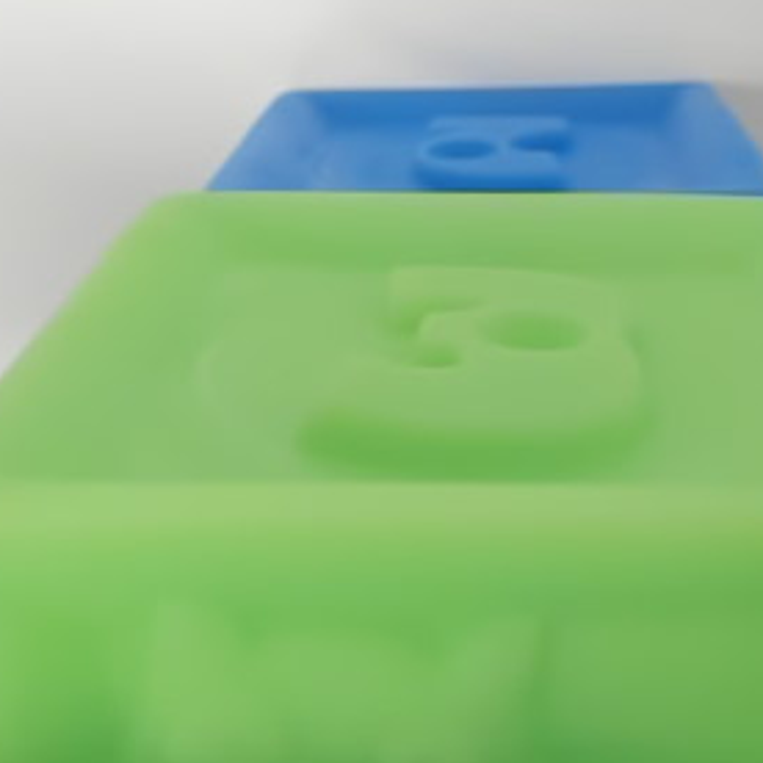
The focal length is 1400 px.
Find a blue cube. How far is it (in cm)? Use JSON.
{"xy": [670, 134], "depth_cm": 15.9}
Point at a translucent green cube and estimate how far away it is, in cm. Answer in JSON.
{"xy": [407, 554], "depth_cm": 7.3}
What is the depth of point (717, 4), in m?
0.170
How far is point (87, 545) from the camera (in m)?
0.072
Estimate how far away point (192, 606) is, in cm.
7.3
